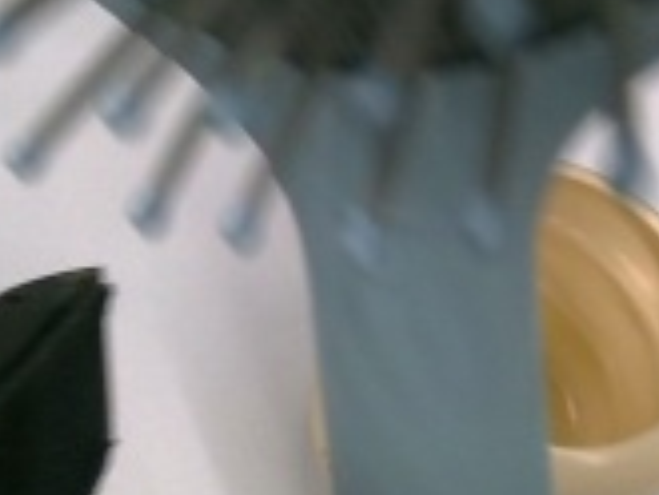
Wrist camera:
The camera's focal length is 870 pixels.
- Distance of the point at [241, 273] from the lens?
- 32.1 cm
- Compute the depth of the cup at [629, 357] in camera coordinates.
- 23.9 cm
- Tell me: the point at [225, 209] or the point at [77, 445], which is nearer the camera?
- The point at [77, 445]
